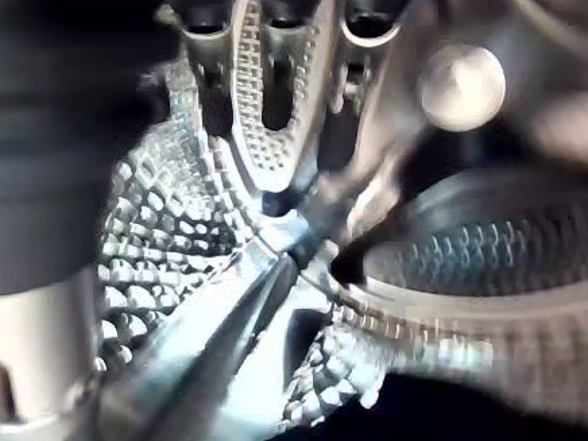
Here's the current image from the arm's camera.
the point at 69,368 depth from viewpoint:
0.061 metres
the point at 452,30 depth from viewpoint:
0.123 metres
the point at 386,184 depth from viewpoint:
0.128 metres
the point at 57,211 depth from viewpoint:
0.049 metres
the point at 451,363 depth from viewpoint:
0.117 metres
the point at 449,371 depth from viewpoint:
0.115 metres
